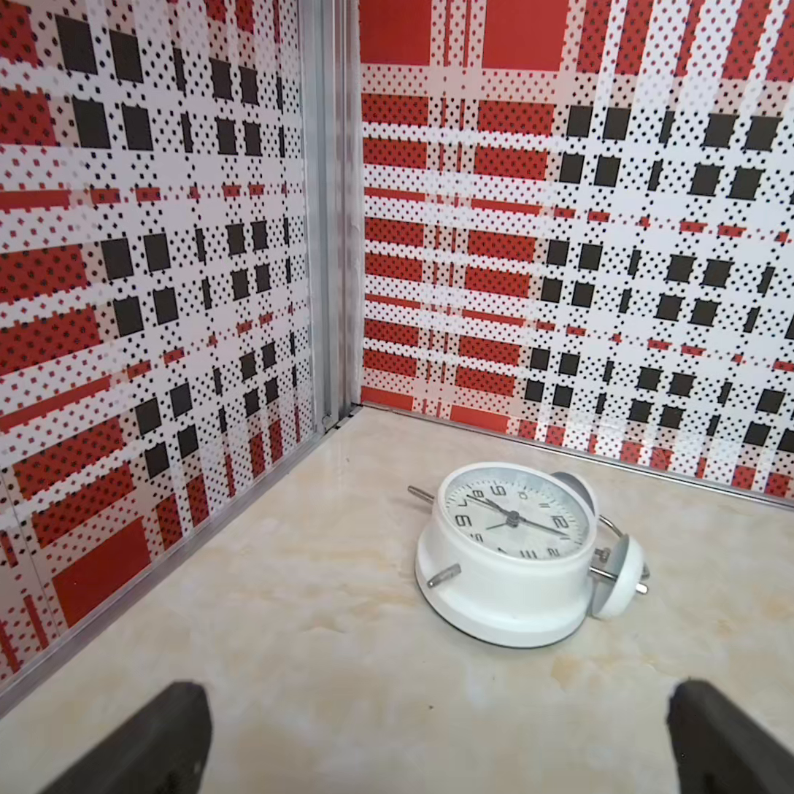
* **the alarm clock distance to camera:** 26.5 centimetres
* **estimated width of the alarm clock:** 13.1 centimetres
